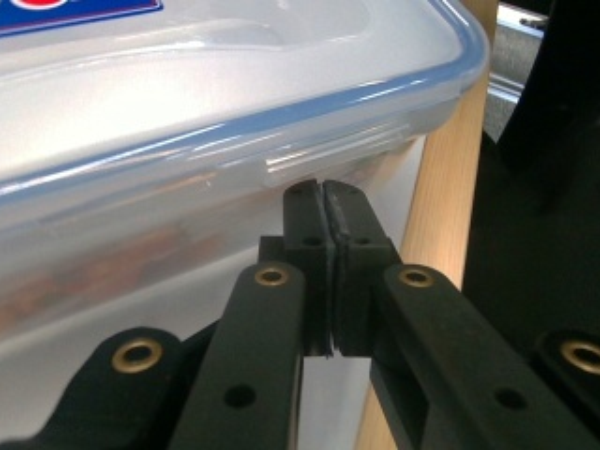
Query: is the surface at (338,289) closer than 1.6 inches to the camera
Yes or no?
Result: No.
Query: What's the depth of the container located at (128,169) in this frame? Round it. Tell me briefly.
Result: It's roughly 3 inches from the lens.
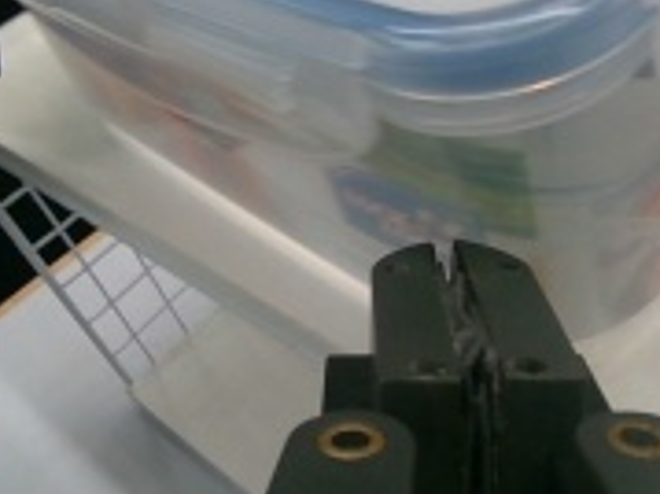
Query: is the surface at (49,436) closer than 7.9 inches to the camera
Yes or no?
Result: No.
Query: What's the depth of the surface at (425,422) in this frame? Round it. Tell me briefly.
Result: It's roughly 3 inches from the lens.
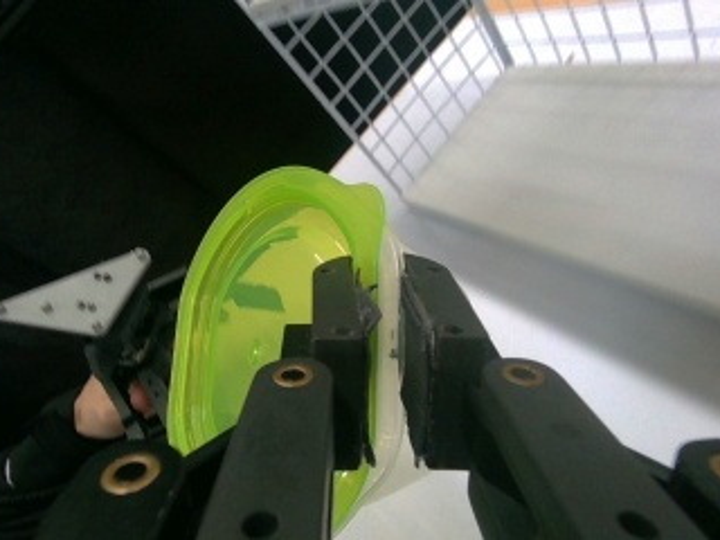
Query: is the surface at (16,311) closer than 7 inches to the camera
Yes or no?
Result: No.
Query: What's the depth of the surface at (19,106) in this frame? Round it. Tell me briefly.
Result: It's roughly 38 inches from the lens.
